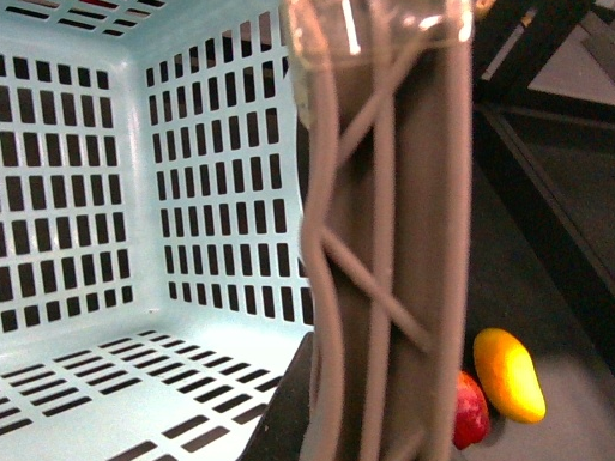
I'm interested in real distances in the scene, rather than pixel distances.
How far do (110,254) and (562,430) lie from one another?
0.577 m

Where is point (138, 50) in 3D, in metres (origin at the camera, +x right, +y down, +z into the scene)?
(-0.113, -0.120, 0.318)

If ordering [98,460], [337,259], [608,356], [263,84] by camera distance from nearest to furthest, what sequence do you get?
[337,259] < [98,460] < [263,84] < [608,356]

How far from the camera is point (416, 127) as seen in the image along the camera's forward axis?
67mm

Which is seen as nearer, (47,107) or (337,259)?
(337,259)

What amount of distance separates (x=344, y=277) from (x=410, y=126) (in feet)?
0.075

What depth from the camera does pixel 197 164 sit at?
310 millimetres

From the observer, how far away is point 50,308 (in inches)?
11.81

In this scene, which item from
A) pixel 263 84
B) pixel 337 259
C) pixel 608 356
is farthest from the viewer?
pixel 608 356

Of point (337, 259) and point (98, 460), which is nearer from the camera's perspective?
point (337, 259)

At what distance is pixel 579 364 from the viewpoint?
69.8 centimetres

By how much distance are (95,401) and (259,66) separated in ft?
0.668

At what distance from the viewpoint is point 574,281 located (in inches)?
30.78

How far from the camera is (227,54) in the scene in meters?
0.292

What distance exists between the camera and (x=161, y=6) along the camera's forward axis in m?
0.280

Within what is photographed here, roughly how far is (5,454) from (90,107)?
0.698 ft

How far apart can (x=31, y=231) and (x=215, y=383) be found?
151 mm

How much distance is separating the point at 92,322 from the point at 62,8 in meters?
0.192

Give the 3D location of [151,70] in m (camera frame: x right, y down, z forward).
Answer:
(-0.106, -0.109, 0.323)

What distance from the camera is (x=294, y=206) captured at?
0.272 m

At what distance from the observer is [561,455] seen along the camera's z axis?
565 millimetres

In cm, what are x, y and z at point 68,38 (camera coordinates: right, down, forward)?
(-14.7, -11.8, 29.2)

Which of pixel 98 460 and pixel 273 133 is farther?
pixel 273 133
